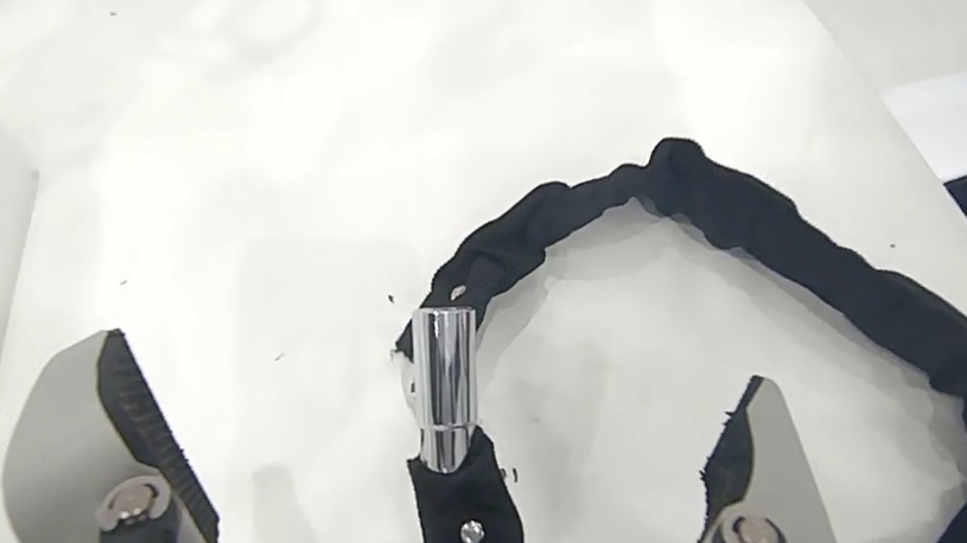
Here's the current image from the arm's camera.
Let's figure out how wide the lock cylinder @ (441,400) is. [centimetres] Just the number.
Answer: 1.8
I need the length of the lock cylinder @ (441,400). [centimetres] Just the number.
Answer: 4.8
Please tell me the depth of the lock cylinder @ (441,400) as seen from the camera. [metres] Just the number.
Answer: 0.163
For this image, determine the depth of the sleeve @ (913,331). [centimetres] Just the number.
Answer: 17.7
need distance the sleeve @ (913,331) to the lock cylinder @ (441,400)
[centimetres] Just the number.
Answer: 15.4
